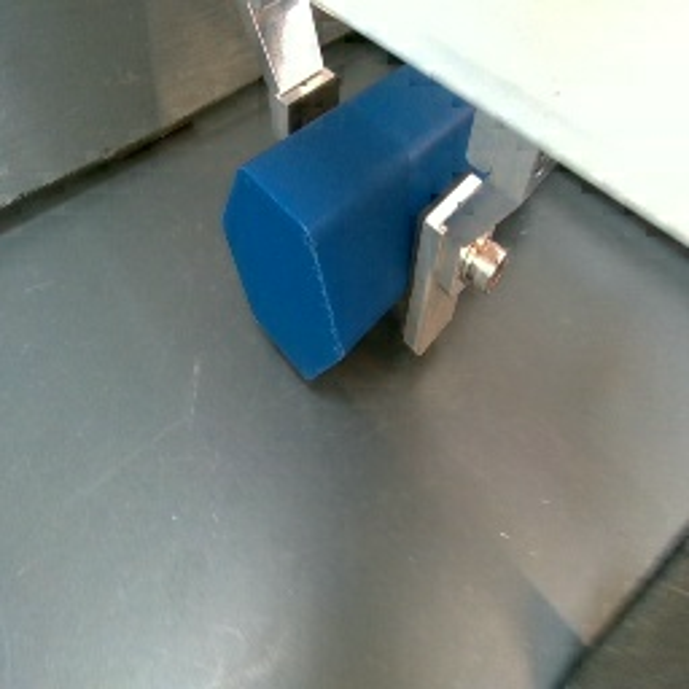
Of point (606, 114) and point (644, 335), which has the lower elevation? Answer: Point (644, 335).
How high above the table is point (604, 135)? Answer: 8.2 cm.
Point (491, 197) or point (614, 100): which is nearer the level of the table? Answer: Point (491, 197).
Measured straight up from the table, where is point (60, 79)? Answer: 2.6 cm.
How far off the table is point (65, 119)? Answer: 1.8 cm.
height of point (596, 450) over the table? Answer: 0.0 cm.
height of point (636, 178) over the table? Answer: 7.9 cm.
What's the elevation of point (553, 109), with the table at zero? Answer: 8.1 cm.
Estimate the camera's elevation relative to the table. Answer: 11.5 cm.
